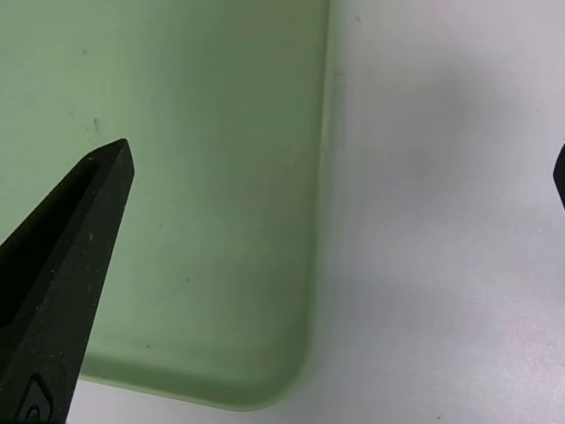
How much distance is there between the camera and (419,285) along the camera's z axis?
0.728 ft

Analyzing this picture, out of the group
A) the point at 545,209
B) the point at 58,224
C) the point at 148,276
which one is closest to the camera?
the point at 58,224

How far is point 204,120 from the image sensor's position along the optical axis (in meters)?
0.24

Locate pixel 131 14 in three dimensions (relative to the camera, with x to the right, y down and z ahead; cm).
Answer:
(-6.6, -8.7, 24.1)

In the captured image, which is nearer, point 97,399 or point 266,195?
point 266,195

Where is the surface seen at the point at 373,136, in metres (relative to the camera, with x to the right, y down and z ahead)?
(0.037, -0.030, 0.221)

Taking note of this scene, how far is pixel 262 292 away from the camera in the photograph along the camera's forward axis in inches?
9.39

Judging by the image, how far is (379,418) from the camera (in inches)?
9.11

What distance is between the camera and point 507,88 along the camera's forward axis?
0.21 metres

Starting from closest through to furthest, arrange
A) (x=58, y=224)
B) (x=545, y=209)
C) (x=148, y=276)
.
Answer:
(x=58, y=224) < (x=545, y=209) < (x=148, y=276)

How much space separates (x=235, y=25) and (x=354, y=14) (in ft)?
0.16

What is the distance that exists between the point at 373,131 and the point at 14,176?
0.558ft

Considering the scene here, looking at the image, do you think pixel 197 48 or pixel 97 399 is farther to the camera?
pixel 97 399

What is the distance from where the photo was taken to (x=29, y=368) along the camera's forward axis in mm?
78

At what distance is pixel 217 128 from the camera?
23.6cm

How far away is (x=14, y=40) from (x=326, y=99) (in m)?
0.15

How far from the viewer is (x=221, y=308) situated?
0.24 m

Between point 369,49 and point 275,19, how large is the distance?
4.1 centimetres

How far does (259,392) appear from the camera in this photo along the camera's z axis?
0.24m

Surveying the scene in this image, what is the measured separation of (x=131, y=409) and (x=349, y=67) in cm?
18.3

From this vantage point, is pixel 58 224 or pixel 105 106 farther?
pixel 105 106

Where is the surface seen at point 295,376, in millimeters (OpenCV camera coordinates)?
(6, 69, 237)

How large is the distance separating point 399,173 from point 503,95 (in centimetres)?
4.9
